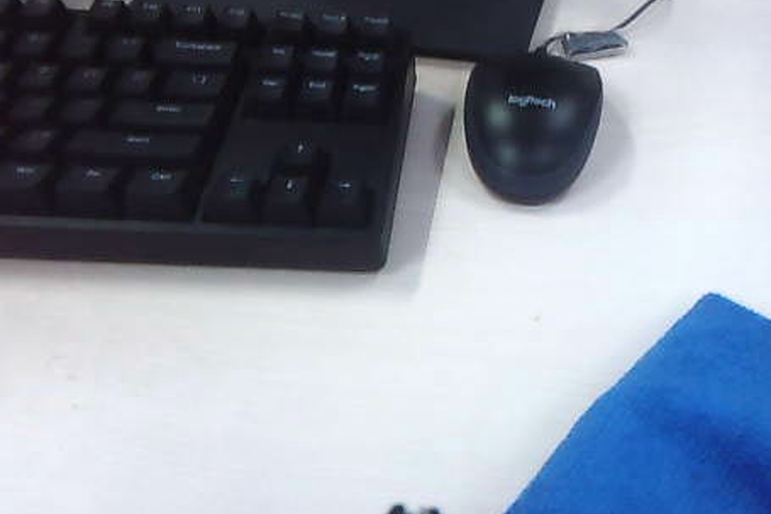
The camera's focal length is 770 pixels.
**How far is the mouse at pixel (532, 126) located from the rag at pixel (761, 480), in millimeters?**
About 166 mm.

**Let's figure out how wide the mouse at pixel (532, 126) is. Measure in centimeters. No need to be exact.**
About 6 cm.

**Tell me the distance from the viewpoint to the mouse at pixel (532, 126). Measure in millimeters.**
About 318 mm.

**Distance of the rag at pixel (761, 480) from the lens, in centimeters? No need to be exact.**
About 20 cm.

